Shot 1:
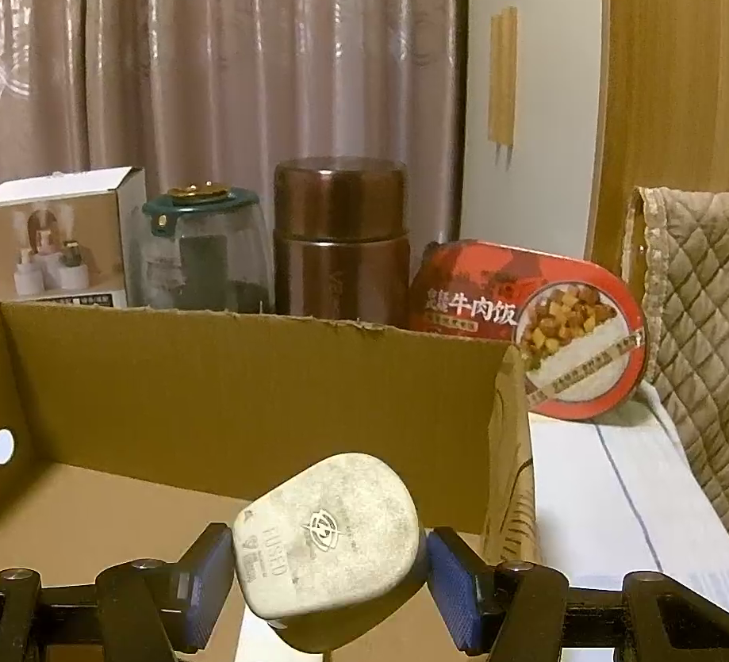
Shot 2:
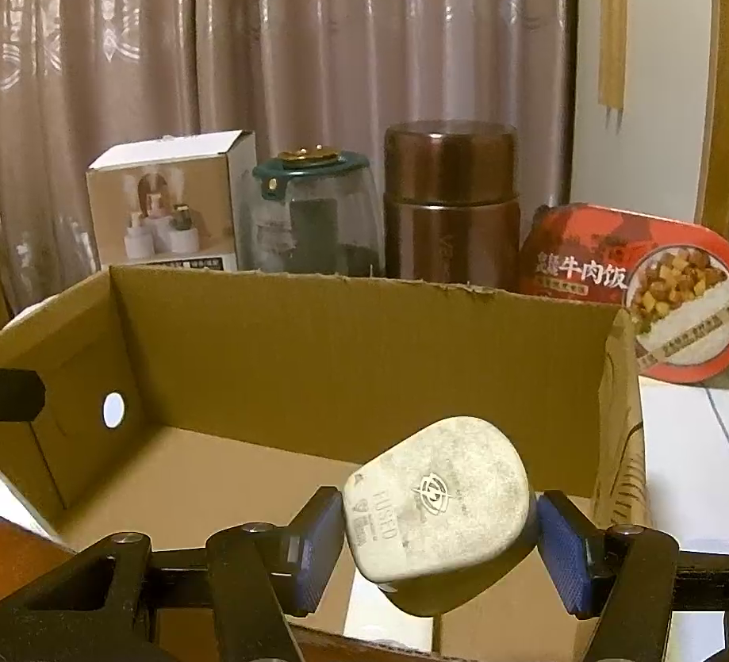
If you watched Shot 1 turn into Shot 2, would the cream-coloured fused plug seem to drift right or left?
right
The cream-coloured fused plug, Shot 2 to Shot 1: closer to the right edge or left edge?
left edge
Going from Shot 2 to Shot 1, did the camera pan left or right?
right
